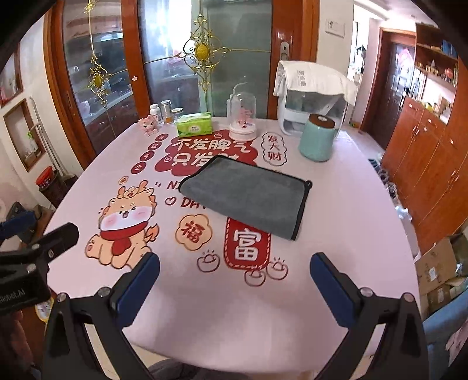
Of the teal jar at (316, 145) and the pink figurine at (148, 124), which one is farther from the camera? The pink figurine.
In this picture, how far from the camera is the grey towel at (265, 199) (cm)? Around 42.1 cm.
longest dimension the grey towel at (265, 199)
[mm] Around 300 mm.
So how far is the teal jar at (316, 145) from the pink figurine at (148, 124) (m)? Around 0.671 m.
